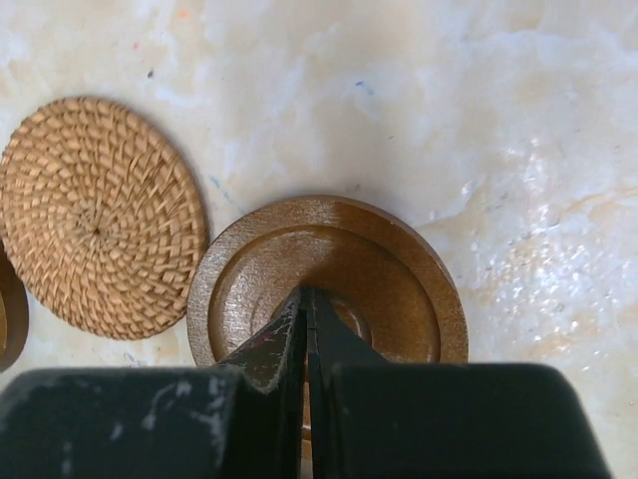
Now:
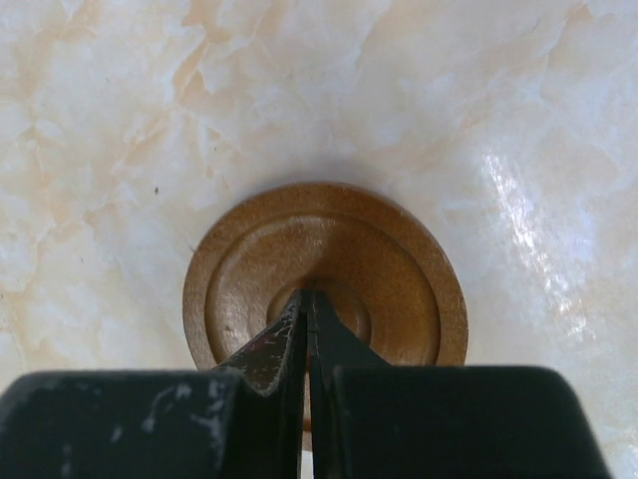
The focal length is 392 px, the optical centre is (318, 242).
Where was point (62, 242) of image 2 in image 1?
out of view
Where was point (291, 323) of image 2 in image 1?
on the gripper
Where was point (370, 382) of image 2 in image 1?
on the gripper
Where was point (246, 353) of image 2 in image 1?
on the gripper
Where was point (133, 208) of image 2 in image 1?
out of view
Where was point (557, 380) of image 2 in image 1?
on the gripper
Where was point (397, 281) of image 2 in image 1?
moved
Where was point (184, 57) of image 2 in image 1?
out of view
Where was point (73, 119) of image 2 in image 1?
out of view
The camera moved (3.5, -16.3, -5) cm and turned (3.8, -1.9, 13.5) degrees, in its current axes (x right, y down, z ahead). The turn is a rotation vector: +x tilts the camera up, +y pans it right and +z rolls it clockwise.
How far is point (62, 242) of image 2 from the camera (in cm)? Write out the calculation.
Same point in image 1: out of view, so can't triangulate
Estimated depth ≈ 17.6 cm
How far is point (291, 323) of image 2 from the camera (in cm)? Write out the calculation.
Same point in image 1: it moves with the camera, so can't triangulate
Estimated depth ≈ 10.3 cm
